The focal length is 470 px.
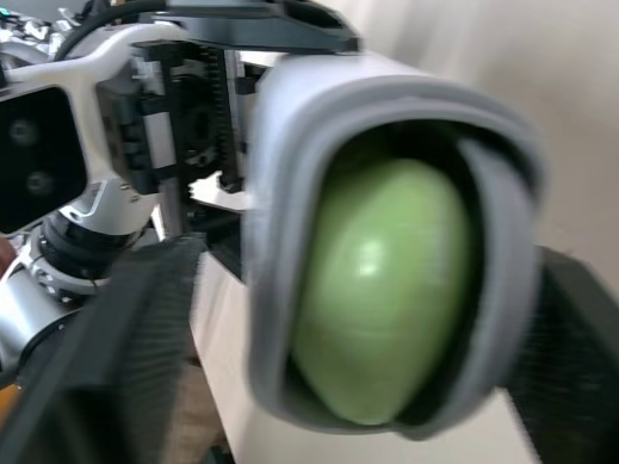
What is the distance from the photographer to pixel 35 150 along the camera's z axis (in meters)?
0.142

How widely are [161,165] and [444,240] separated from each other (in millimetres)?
119

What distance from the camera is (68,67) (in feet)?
0.489

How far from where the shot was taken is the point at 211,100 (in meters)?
0.164

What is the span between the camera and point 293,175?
6.7cm

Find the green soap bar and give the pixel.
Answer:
(387, 283)

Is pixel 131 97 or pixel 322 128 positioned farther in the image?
pixel 131 97

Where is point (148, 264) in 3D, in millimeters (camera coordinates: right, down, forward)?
(-26, 5, 74)

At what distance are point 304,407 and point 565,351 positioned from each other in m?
0.041

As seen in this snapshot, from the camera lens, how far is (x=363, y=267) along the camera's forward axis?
6.5cm

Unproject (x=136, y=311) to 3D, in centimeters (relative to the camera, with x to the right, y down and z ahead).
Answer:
(-2.4, 1.1, 6.4)

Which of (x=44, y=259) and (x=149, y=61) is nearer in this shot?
(x=149, y=61)

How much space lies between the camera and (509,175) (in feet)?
0.217

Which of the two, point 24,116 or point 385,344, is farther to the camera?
point 24,116

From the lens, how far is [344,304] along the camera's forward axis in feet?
0.220

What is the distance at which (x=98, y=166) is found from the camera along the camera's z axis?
16.7cm

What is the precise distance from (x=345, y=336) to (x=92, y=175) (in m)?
0.132
